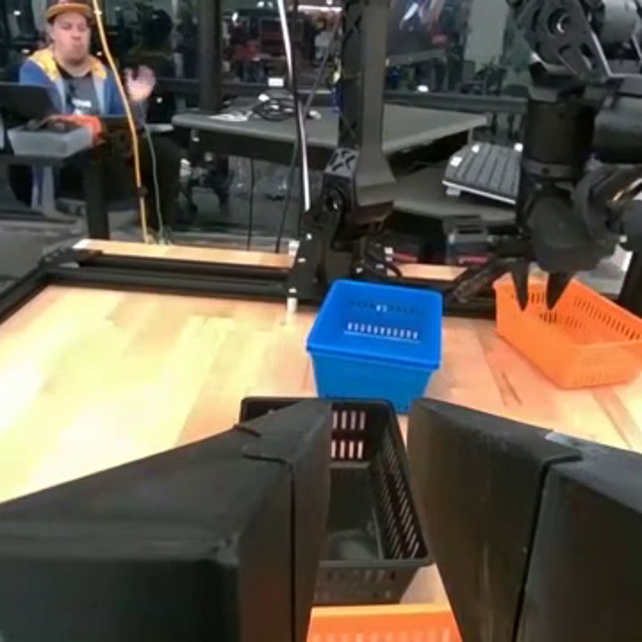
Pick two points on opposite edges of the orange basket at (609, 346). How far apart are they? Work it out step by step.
Physical size ≈ 17.7 cm
Edge pixels: (496, 290), (635, 373)
Apparent size = √((635 - 496)² + (373 - 290)²) = 162 px
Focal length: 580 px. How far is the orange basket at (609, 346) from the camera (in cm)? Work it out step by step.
Distance from the camera = focal length · physical size / apparent size = 580 · 17.7 / 162 = 63.4 cm
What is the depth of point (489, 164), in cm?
111.0
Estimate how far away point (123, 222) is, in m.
2.733
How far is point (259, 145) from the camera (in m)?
1.144
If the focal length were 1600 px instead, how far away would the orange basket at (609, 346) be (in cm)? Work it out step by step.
Distance from the camera = focal length · physical size / apparent size = 1600 · 17.7 / 162 = 174.8 cm
